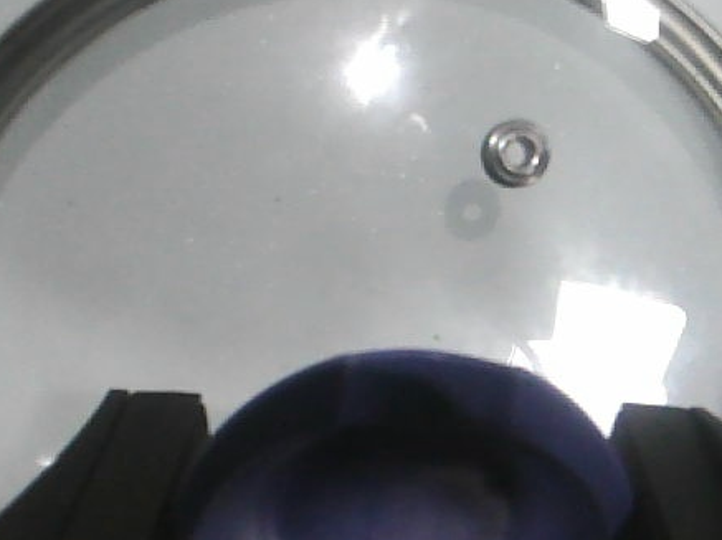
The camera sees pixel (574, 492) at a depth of 3.8 inches.
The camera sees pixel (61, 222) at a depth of 5.8 inches.
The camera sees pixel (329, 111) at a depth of 5.6 inches.
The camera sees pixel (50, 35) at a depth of 5.3 inches.
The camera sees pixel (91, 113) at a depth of 5.6 inches.
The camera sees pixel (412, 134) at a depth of 5.7 inches.
